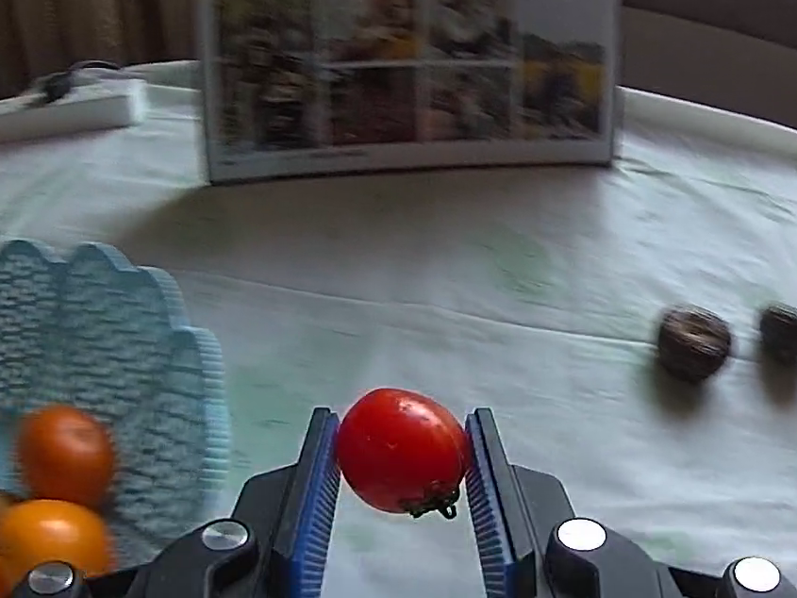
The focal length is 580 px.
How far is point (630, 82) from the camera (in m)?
0.704
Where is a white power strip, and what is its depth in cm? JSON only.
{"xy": [51, 112], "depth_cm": 42.5}
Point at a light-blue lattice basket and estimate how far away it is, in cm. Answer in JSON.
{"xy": [120, 314], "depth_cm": 21.2}
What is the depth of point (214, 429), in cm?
15.0
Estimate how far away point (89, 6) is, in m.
0.620
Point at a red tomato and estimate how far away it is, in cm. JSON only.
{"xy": [401, 449], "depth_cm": 10.5}
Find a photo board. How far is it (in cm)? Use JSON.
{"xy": [408, 79], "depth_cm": 36.1}
